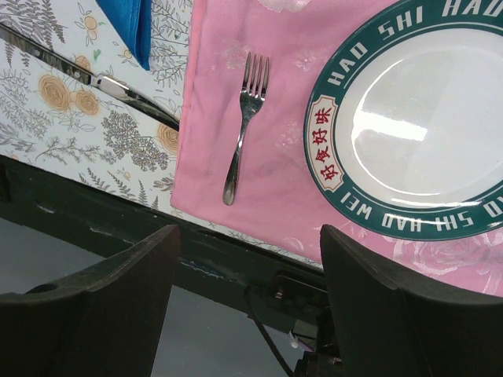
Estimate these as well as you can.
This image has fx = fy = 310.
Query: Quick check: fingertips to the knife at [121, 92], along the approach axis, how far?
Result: 19.4 centimeters forward.
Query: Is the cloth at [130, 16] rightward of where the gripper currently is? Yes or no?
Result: No
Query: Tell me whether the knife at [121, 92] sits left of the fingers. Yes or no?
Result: Yes
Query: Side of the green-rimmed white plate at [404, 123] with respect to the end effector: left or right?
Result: Right, that's it.
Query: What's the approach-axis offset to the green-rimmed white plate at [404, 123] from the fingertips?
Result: About 12.4 centimeters along the axis.
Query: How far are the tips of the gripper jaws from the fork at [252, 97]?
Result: Roughly 16.5 centimeters.
